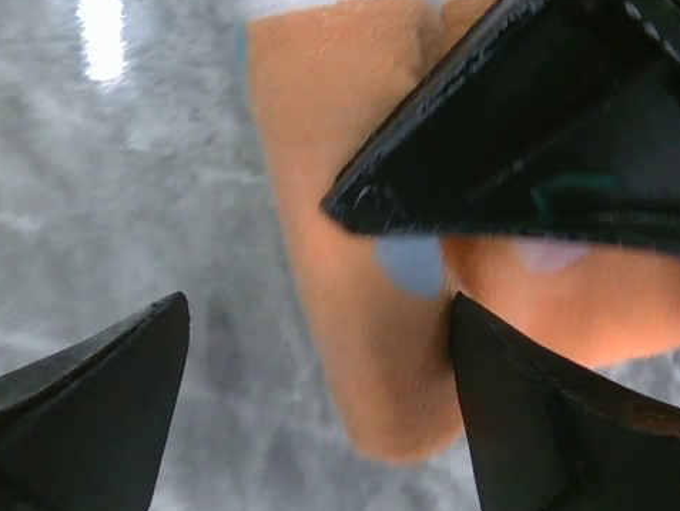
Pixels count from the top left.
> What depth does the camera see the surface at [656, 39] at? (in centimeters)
The surface at [656, 39] sits about 8.9 cm away.
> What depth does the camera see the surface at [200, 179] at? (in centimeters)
The surface at [200, 179] sits about 16.4 cm away.
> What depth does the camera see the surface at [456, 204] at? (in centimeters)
The surface at [456, 204] sits about 12.8 cm away.
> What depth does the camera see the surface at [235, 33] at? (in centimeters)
The surface at [235, 33] sits about 15.6 cm away.
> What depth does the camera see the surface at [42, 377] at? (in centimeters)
The surface at [42, 377] sits about 9.1 cm away.
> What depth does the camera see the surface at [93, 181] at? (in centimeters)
The surface at [93, 181] sits about 16.1 cm away.
